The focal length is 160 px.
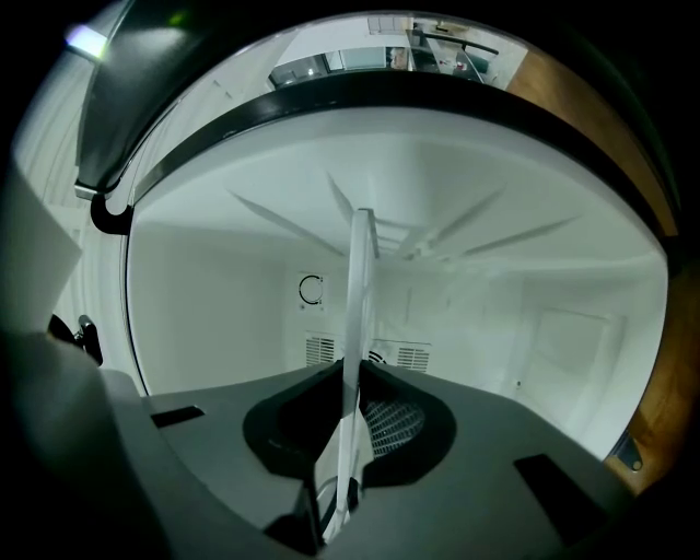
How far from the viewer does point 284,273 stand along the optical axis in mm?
259

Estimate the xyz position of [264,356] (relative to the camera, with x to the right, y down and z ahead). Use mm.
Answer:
(-145, 123, 238)

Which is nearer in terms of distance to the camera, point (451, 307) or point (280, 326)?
point (451, 307)

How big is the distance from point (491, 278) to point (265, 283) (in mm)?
345

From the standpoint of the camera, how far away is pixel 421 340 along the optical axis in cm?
23.0

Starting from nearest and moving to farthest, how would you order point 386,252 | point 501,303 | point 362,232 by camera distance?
point 362,232 → point 386,252 → point 501,303

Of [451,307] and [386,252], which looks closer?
[386,252]

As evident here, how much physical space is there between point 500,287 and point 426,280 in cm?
12.3

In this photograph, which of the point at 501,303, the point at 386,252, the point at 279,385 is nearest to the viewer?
the point at 279,385

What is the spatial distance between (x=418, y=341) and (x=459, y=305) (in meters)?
0.08

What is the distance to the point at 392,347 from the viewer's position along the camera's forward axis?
238 mm

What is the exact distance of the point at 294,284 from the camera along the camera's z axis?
0.26 m

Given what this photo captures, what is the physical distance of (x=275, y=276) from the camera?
0.25 m

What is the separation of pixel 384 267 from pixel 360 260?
0.470ft

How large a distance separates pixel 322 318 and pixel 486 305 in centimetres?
25.5

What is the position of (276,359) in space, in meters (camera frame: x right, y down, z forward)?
(-0.134, 0.138, 0.259)

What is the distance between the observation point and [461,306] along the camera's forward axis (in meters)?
0.22

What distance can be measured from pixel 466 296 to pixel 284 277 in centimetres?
28.5

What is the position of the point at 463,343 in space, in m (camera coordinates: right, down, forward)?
(0.171, 0.097, 0.217)

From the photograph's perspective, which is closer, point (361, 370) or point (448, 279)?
point (361, 370)

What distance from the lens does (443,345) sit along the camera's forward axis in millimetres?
224

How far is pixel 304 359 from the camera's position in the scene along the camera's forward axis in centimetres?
26.1

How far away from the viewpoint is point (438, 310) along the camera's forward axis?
0.23 metres
